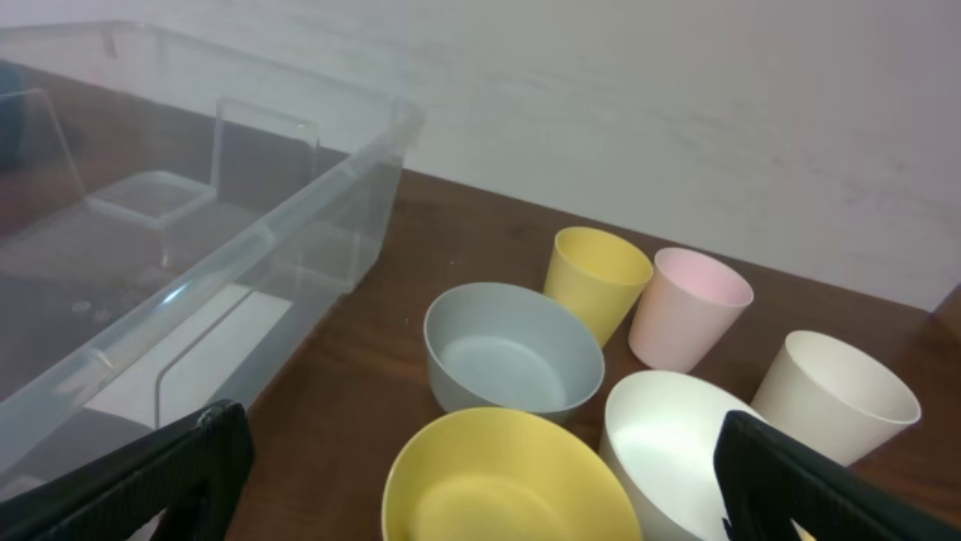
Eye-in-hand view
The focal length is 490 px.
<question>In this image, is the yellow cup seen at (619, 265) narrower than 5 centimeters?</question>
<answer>no</answer>
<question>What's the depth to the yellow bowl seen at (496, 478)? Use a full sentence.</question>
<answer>The yellow bowl seen at (496, 478) lies at roughly 27.1 centimeters from the camera.</answer>
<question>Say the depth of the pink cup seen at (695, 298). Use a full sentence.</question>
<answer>The pink cup seen at (695, 298) has a depth from the camera of 34.3 centimeters.</answer>
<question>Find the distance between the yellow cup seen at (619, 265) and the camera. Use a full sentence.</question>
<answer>The yellow cup seen at (619, 265) lies at roughly 39.0 centimeters from the camera.</answer>
